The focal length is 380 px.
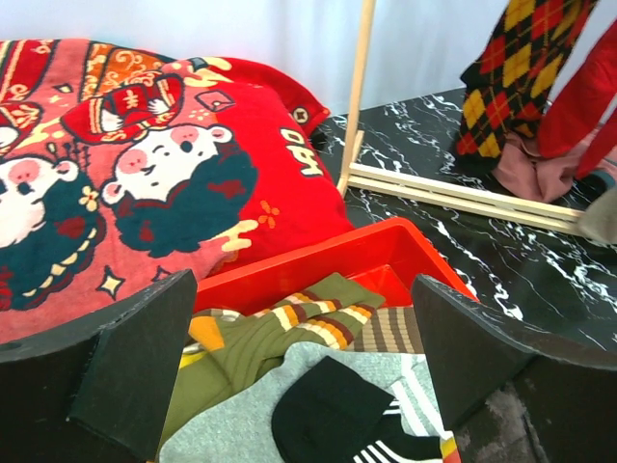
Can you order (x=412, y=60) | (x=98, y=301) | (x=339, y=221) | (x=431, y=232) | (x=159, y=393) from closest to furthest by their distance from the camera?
(x=159, y=393) → (x=98, y=301) → (x=339, y=221) → (x=431, y=232) → (x=412, y=60)

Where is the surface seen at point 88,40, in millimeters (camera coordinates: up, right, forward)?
(249, -285, 478)

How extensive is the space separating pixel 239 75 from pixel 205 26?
3.37 inches

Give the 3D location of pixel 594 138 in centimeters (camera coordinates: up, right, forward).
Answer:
(14.0, 41.3, 54.0)

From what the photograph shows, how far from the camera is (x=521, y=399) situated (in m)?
0.08

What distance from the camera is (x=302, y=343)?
0.36 m

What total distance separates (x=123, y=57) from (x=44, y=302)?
331mm

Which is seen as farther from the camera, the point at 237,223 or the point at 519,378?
the point at 237,223

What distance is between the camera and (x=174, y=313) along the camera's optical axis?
4.91 inches

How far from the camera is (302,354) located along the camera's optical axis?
1.163ft

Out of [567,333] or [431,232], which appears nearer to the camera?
[567,333]

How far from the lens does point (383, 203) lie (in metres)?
0.60

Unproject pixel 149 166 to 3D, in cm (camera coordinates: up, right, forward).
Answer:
(7.6, -17.6, 41.3)

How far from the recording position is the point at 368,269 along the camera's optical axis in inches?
19.61

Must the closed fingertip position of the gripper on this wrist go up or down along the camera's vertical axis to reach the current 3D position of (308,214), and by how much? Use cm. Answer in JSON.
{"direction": "up", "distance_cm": 4.3}

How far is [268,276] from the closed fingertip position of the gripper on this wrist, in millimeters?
274

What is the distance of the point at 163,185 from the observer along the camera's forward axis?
1.350 feet

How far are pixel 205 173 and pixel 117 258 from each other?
0.13m

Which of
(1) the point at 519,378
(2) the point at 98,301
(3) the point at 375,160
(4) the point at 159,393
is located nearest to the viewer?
(1) the point at 519,378

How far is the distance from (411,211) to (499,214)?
0.443ft

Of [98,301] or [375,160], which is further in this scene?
[375,160]

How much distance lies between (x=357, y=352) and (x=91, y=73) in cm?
46.7

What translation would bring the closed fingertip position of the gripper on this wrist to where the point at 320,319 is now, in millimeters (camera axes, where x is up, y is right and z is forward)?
(-69, 13, 243)

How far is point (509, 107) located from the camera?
552 mm

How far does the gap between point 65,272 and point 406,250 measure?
37.7 centimetres

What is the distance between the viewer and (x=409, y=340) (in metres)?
0.41

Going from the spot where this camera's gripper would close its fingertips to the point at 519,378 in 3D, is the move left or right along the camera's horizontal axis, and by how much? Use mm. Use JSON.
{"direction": "right", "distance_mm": 45}
